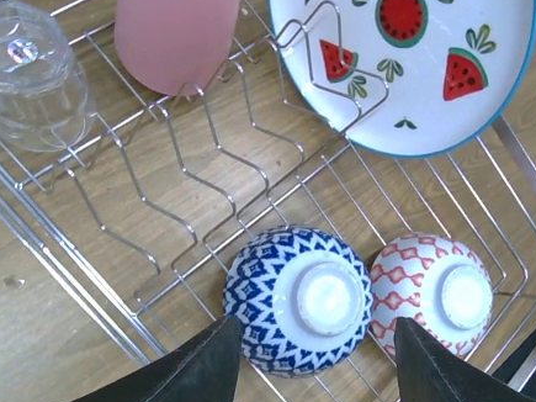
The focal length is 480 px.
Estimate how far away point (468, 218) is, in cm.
48.8
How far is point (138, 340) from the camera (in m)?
0.35
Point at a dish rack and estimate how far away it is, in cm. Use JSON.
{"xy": [138, 216], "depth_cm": 35.5}
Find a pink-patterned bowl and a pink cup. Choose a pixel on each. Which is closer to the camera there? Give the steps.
Pink-patterned bowl: at (428, 278), depth ≈ 37.1 cm
Pink cup: at (176, 14), depth ≈ 27.0 cm
Depths: 27.0 < 37.1
Answer: pink cup
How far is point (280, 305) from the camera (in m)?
0.32
